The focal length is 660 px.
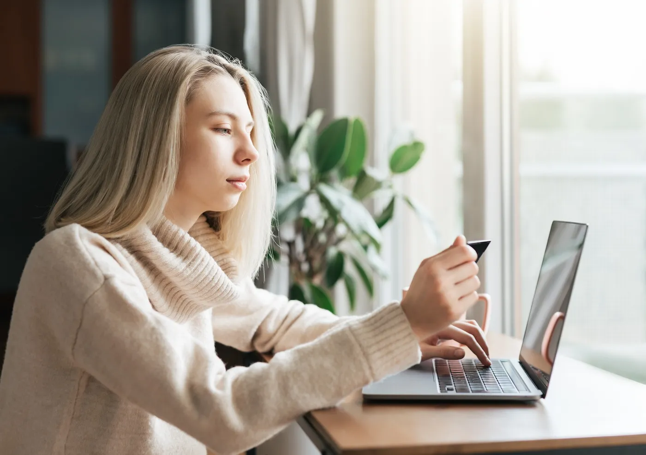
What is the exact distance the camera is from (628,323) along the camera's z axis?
4.80 feet

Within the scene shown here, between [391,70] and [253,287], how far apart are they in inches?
57.4

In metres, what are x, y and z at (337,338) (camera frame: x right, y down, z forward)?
(0.02, 0.14, 0.83)

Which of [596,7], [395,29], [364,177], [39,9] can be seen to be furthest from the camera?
[39,9]

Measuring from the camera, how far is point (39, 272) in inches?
33.6

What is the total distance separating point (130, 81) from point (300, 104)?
55.6 inches

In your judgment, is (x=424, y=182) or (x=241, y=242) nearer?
(x=241, y=242)

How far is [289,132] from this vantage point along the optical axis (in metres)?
2.09

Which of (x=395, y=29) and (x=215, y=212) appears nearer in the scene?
(x=215, y=212)

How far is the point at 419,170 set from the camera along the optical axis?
7.54ft

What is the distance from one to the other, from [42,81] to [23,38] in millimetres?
326

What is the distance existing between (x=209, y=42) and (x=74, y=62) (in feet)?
5.93

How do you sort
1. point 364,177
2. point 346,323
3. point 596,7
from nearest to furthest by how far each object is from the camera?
point 346,323 < point 596,7 < point 364,177

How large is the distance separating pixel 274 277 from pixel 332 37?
0.90 m

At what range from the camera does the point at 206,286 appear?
0.98 m

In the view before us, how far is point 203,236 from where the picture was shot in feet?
3.68

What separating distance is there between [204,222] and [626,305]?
0.96 m

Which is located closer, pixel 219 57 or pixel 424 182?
pixel 219 57

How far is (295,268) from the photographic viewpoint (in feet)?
7.11

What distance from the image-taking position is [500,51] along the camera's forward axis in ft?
5.76

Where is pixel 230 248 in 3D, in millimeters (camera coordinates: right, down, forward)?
(-167, 39, 1188)

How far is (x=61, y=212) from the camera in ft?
3.23

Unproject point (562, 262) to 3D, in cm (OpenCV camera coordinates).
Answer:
(34, 5, 94)
